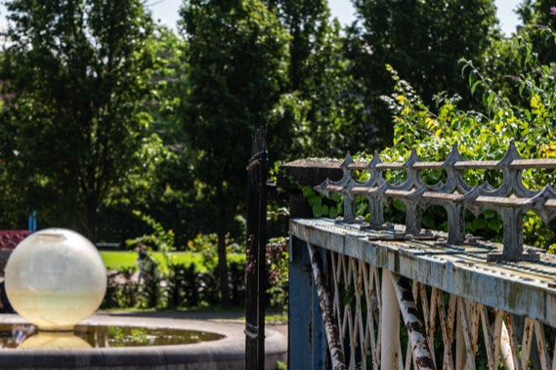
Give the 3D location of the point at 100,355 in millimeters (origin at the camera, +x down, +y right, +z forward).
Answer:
(1958, -2038, 14621)

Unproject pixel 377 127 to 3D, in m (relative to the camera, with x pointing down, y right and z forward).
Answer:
(-1.46, 2.53, 32.84)

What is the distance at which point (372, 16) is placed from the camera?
34353mm

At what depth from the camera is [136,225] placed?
49.7 meters

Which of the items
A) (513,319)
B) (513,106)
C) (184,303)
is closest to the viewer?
(513,319)

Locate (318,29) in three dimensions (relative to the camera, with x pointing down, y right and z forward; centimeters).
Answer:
(-389, 100, 3242)

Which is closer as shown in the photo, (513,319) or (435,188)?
(513,319)

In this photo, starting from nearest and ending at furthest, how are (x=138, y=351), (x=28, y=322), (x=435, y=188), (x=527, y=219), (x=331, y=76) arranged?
1. (x=435, y=188)
2. (x=527, y=219)
3. (x=138, y=351)
4. (x=28, y=322)
5. (x=331, y=76)

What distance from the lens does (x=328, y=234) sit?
24.3 ft

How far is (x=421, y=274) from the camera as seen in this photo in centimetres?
508

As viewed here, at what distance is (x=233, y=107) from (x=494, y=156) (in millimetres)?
20253

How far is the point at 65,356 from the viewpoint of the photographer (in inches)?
570

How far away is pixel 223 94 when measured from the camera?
92.2ft

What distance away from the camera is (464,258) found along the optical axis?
16.2 ft

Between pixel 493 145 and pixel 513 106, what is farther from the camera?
pixel 513 106

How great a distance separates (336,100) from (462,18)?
172 inches

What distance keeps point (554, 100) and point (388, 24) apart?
25.7 meters

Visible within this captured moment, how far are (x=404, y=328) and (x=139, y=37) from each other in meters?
26.5

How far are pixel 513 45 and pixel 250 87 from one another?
1596 cm

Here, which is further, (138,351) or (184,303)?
(184,303)

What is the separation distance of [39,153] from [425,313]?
26003 mm

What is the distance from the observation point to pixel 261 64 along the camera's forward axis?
28606 millimetres

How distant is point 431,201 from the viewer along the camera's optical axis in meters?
5.58
